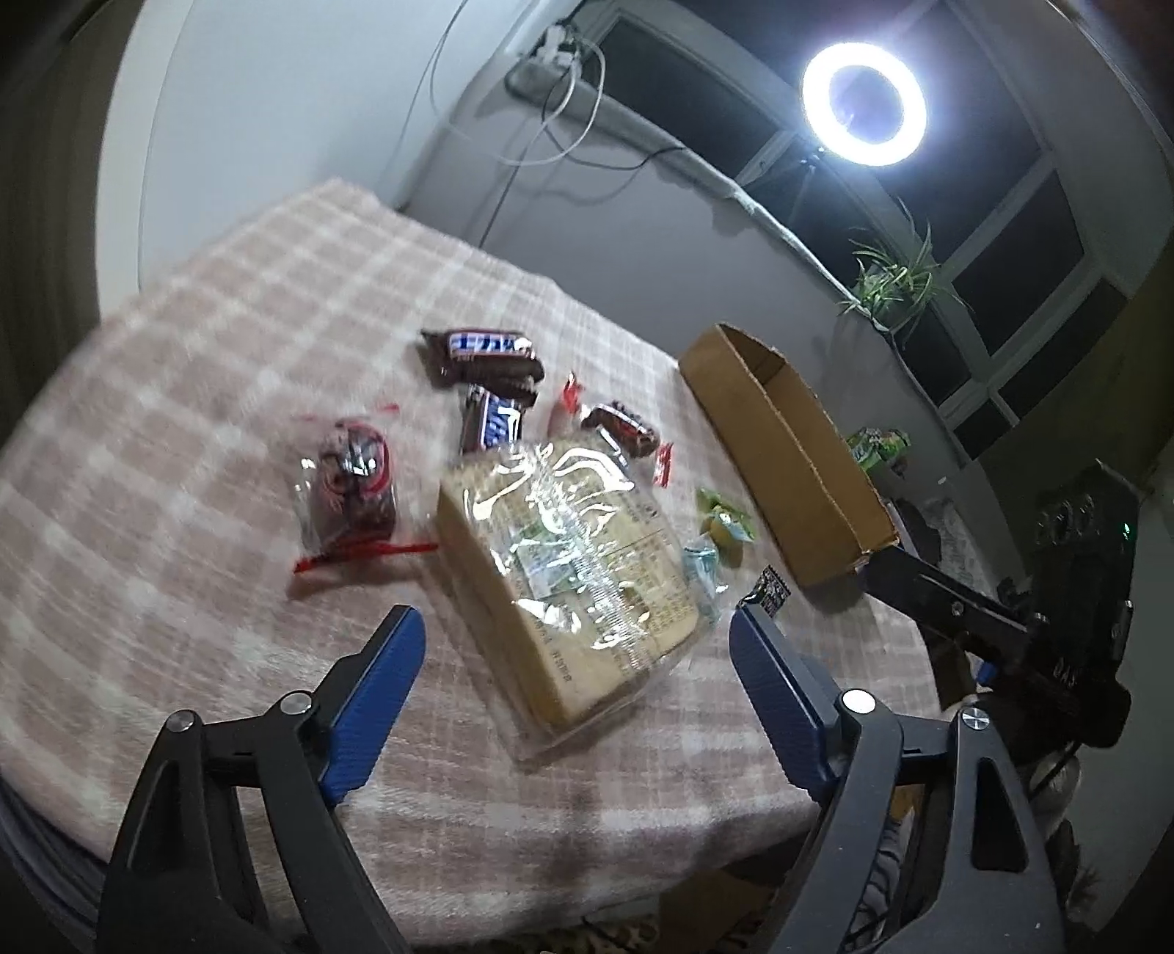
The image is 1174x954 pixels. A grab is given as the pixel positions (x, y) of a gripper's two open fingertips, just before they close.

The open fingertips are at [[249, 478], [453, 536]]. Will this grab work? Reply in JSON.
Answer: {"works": false, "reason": "blocked"}

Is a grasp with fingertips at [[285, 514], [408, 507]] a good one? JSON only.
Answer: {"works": true}

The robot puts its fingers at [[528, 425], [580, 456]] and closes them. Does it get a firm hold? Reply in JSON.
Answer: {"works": false, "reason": "slips"}

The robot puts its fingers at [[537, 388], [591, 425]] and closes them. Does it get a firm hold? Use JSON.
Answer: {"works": true}

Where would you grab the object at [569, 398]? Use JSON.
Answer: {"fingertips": [[539, 392], [587, 420]]}

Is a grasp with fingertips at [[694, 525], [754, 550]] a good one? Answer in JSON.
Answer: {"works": true}

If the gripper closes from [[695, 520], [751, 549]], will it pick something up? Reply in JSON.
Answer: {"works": true}

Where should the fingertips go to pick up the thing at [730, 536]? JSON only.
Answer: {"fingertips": [[685, 499], [759, 558]]}

